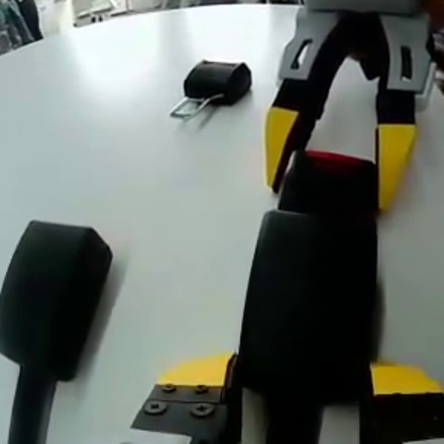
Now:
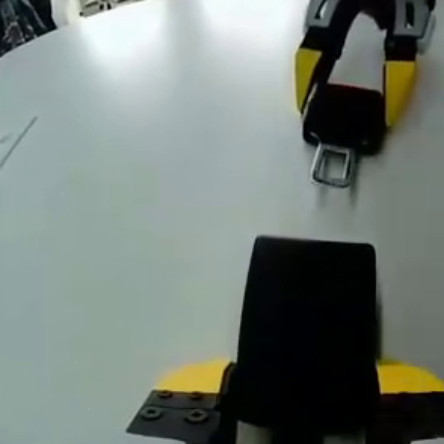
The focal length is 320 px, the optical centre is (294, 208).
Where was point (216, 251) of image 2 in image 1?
[45, 221]
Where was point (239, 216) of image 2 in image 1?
[69, 197]
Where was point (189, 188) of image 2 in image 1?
[50, 175]
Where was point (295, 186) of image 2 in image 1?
[115, 174]
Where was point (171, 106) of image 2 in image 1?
[69, 112]
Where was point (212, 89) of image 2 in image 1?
[103, 98]
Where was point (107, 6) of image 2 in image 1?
[99, 19]
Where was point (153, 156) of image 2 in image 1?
[40, 151]
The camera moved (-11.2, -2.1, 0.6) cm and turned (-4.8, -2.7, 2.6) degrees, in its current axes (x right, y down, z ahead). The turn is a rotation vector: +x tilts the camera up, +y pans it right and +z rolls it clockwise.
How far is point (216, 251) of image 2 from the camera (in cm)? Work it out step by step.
In image 1: (45, 221)
Lens distortion: too large to triangulate
Depth ≈ 16.2 cm
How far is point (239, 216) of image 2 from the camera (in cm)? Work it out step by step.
In image 1: (69, 197)
Lens distortion: too large to triangulate
Depth ≈ 17.5 cm
